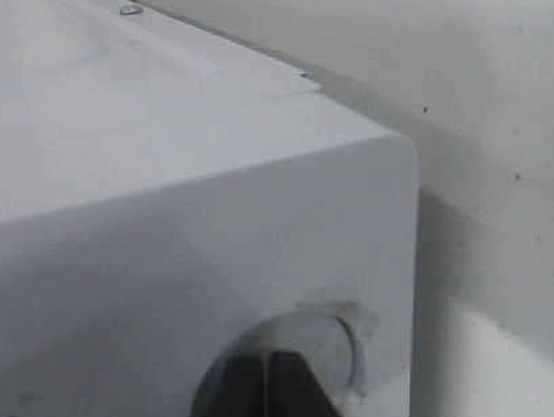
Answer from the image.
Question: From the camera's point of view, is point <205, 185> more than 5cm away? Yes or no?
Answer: yes

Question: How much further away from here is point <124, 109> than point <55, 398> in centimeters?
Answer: 3.5cm

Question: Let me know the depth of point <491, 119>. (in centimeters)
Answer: 12.5cm

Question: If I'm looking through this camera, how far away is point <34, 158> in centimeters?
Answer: 11.0cm

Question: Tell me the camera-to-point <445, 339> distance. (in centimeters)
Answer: 14.8cm

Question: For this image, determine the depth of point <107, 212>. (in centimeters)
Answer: 9.6cm

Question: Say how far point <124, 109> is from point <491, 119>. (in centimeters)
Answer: 7.0cm

